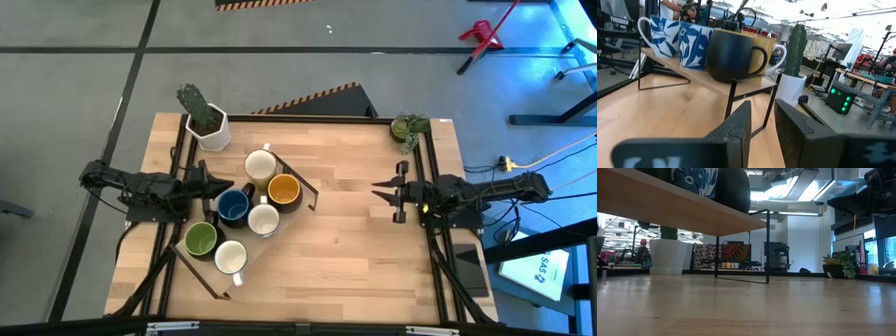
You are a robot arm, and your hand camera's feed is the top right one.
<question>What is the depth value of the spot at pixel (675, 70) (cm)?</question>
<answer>It's about 36.5cm away.</answer>
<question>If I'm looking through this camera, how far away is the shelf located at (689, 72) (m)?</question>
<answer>It's about 0.350m away.</answer>
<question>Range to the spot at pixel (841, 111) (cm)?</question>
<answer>It's 314.8cm away.</answer>
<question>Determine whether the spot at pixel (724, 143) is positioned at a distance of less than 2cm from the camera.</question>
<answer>No.</answer>
